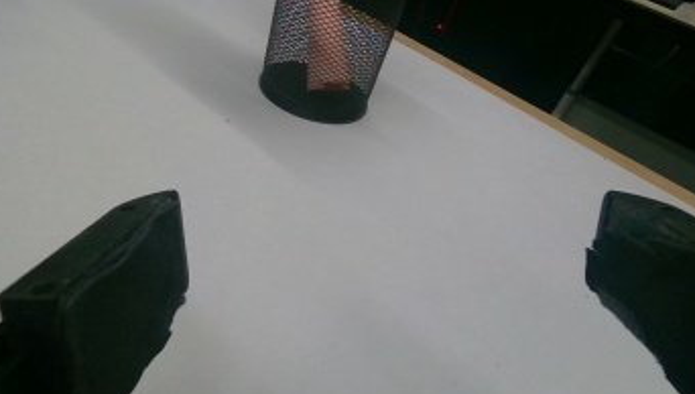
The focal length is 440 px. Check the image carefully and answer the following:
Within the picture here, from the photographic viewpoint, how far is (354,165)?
0.895 feet

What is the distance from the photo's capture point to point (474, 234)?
253 millimetres

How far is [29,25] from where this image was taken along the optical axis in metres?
0.290

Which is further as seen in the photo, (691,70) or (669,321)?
(691,70)

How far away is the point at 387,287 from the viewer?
203 millimetres

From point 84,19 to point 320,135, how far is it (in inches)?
7.84

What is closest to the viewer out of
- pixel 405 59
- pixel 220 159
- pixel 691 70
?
pixel 220 159

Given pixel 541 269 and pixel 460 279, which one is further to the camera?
pixel 541 269

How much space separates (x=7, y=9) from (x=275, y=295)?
0.953 ft

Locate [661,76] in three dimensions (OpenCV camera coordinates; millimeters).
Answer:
(1041, -401, 1430)

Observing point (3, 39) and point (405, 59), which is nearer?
point (3, 39)

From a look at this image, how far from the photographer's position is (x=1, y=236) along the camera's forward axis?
0.167m

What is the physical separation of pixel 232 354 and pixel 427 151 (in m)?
0.204

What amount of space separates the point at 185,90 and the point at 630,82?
1640mm

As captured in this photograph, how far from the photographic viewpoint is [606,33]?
4.652 feet

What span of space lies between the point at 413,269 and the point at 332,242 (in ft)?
0.137

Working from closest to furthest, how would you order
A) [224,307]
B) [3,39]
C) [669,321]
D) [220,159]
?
[669,321]
[224,307]
[220,159]
[3,39]

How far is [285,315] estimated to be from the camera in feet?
0.577

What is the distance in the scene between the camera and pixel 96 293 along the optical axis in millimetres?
62

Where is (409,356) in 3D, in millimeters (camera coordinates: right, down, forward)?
(25, 63, 178)

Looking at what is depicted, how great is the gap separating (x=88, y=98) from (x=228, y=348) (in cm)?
17.6

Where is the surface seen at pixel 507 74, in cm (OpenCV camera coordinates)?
(61.7, -47.6, 168.2)

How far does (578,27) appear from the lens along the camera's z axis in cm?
147.8
